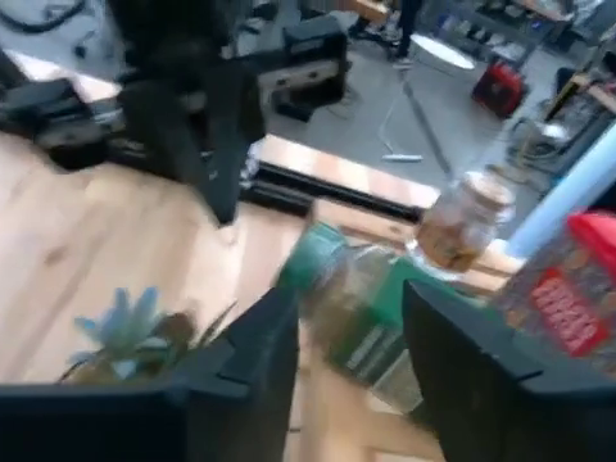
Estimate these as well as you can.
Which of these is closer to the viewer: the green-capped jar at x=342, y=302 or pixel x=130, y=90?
the green-capped jar at x=342, y=302

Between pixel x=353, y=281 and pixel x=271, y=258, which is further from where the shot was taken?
pixel x=271, y=258

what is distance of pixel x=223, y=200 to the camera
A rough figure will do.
19 cm

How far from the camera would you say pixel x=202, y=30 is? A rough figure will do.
21 cm

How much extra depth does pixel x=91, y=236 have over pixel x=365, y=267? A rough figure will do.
22 cm

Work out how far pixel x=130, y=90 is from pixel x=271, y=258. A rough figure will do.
27 cm

